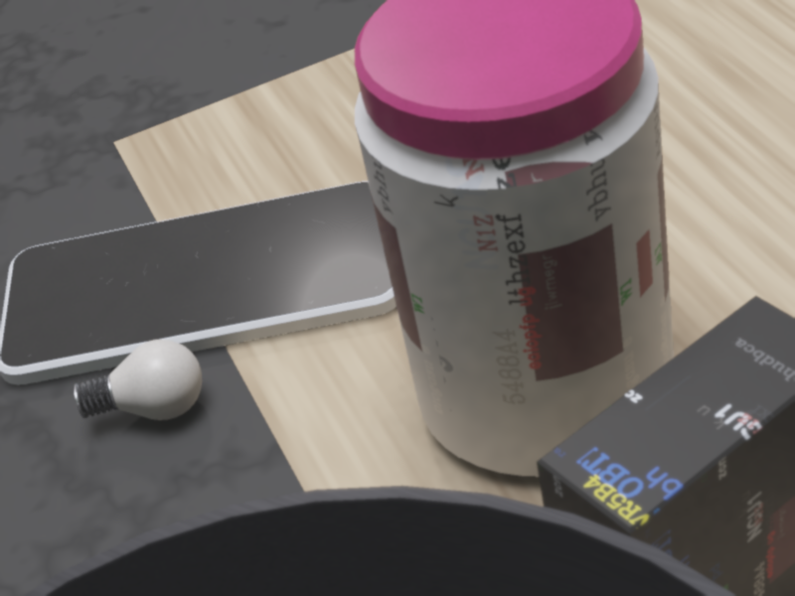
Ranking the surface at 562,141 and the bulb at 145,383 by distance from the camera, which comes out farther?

The bulb at 145,383

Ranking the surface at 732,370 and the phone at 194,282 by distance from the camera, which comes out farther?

The phone at 194,282

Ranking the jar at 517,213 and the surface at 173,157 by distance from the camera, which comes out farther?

The surface at 173,157

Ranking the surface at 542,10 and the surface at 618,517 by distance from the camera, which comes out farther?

The surface at 542,10

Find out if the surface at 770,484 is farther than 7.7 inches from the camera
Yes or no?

Yes

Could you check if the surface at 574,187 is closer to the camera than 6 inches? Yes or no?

No

